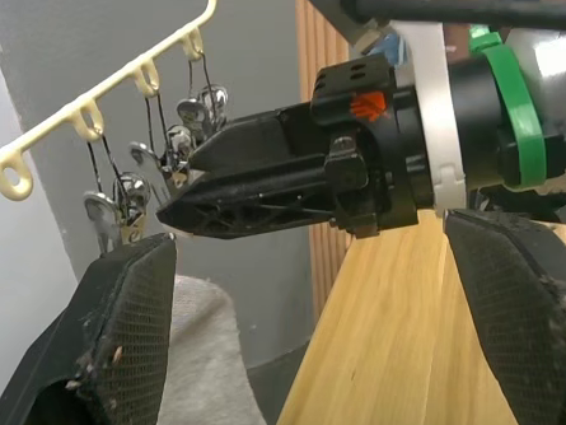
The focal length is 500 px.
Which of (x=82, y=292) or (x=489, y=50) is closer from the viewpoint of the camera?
(x=82, y=292)

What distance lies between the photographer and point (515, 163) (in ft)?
0.515

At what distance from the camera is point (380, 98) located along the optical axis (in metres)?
0.163

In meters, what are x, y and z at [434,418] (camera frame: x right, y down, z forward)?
(0.110, 0.147, 0.360)

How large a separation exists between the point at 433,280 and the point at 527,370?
0.427 metres

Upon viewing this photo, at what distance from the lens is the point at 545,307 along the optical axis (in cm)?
6.9

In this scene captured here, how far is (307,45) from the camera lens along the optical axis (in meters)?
0.446

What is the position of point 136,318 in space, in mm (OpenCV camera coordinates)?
(-23, 17, 78)

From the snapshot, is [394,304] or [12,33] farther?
[12,33]

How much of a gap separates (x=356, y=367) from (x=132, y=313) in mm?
350

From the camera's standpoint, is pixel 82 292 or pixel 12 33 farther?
pixel 12 33

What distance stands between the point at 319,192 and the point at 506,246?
88 mm

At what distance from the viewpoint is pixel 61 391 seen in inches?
2.44

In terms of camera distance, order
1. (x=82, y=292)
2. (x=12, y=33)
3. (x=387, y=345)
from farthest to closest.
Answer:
(x=12, y=33)
(x=387, y=345)
(x=82, y=292)

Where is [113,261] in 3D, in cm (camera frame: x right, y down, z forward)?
(-2.8, 0.8, 8.4)

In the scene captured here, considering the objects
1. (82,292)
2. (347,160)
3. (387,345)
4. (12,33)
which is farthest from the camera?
(12,33)

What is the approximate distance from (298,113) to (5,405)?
138 mm

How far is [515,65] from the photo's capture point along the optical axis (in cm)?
16.1

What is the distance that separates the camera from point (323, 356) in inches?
16.18

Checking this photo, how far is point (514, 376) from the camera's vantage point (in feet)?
0.264

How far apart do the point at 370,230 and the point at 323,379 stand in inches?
9.76

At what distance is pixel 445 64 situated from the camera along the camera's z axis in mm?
158

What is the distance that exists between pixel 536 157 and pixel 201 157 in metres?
0.118
